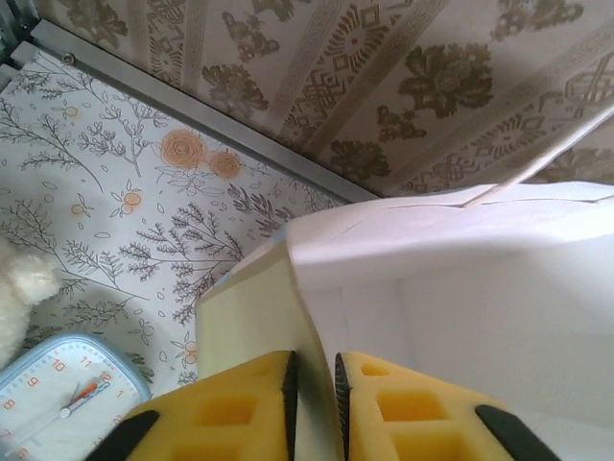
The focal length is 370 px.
range to pixel (53, 320) = 0.284 m
depth reading for the clock at pixel (58, 399) = 0.247 m
pixel (338, 164) camera depth = 0.411 m
distance camera to pixel (365, 107) = 0.320 m
